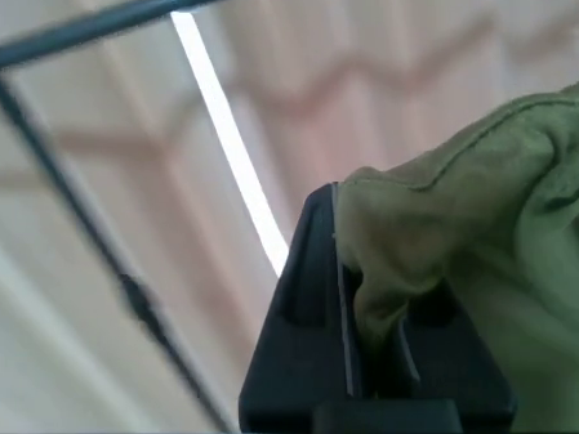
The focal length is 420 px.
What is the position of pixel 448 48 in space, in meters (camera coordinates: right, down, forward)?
(0.228, -0.243, 0.583)

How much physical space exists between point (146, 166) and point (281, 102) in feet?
0.733

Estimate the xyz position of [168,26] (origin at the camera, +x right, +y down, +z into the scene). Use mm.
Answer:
(-144, -227, 506)

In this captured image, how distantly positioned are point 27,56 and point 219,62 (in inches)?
8.40

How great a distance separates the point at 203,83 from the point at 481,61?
39.8cm

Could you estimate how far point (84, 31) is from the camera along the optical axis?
36.4cm

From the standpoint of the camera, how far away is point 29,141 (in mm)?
412

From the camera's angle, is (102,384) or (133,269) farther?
(102,384)

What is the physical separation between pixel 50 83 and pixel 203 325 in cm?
46.8

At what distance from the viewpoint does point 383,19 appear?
558mm

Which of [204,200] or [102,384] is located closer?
[204,200]

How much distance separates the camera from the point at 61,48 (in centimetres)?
37.0

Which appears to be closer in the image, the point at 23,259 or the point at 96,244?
the point at 96,244

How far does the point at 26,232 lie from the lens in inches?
25.55

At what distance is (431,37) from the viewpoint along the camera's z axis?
0.579m

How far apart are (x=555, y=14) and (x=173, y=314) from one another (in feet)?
2.501

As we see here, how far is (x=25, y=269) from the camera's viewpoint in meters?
0.670

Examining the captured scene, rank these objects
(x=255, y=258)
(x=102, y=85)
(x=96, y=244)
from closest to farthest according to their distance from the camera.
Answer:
(x=96, y=244) < (x=102, y=85) < (x=255, y=258)

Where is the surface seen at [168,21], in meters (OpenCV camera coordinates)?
(-0.143, -0.232, 0.503)

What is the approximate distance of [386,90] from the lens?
23.77 inches

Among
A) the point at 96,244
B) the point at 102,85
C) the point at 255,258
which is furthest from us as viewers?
the point at 255,258

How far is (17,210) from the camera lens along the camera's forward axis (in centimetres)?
63.3

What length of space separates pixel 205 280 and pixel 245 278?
0.235 ft
